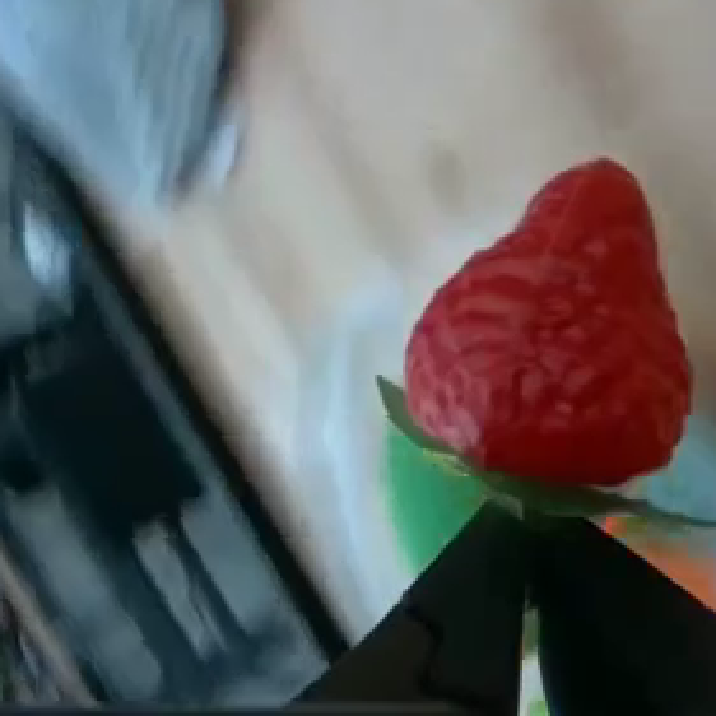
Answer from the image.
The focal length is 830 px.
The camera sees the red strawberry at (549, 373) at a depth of 9 cm.
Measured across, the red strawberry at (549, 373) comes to 3 cm.
